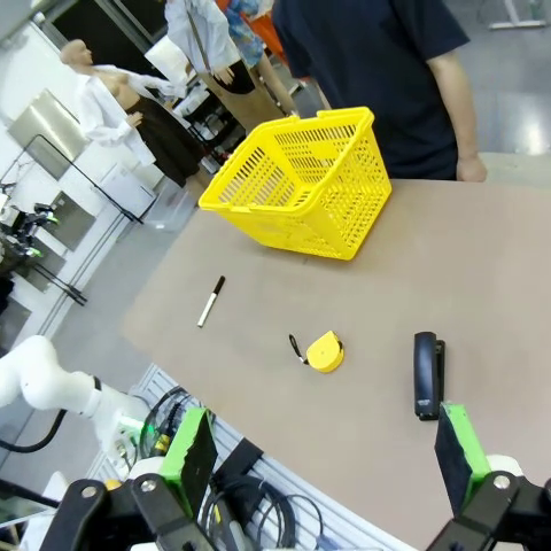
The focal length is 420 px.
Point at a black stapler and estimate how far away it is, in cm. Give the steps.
Position in the image: (427, 347)
Endpoints: (427, 419), (429, 332)
Apparent size = sqrt((429 - 427)**2 + (419 - 332)**2) = 87 px
Physical size ~ 11.8 cm
Distance = focal length * physical size / apparent size = 420 * 11.8 / 87 = 57.0 cm
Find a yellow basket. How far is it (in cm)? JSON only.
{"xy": [315, 160], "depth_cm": 90.2}
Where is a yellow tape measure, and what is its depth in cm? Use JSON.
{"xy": [325, 355], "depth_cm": 66.8}
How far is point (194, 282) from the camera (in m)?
1.05
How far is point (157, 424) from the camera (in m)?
1.03
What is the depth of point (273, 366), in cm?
74.5
